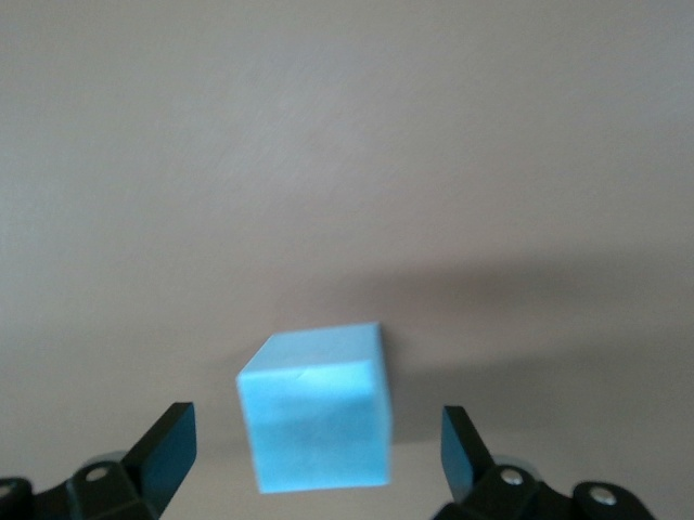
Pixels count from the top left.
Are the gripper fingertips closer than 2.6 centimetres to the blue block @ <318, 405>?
Yes
